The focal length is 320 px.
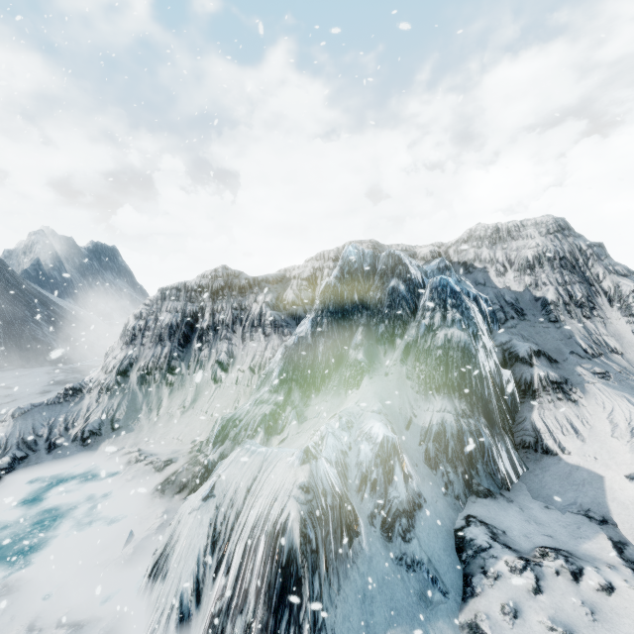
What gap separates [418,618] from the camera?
3439 millimetres

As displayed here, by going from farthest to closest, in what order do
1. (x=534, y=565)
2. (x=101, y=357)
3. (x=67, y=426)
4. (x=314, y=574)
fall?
(x=101, y=357), (x=67, y=426), (x=534, y=565), (x=314, y=574)

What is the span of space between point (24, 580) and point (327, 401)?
5.60 metres

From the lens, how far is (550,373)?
271 inches

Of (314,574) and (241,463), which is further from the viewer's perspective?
(241,463)

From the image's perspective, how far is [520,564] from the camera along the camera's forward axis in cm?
374

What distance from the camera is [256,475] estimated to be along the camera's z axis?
469cm

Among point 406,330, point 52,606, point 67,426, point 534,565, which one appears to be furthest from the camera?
point 67,426

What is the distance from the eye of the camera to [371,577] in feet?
12.3

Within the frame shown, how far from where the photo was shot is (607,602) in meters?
3.34

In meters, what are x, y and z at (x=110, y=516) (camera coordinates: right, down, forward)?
(-3.96, 3.82, 6.07)

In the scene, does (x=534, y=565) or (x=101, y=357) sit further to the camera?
(x=101, y=357)

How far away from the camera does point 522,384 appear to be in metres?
6.99

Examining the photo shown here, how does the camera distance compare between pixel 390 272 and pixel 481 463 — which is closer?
pixel 481 463

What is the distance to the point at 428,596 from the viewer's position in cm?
368

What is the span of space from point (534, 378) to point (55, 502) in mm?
10633

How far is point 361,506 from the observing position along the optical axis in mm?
4594

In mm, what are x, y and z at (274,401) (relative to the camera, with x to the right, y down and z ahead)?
(-1003, 2017, 7551)

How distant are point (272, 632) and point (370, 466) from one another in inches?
94.7

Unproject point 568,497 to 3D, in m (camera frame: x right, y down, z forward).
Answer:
(3.94, 2.83, 4.97)

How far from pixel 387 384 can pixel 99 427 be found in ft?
27.5

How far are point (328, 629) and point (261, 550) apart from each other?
101cm

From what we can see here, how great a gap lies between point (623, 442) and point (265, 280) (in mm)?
11553
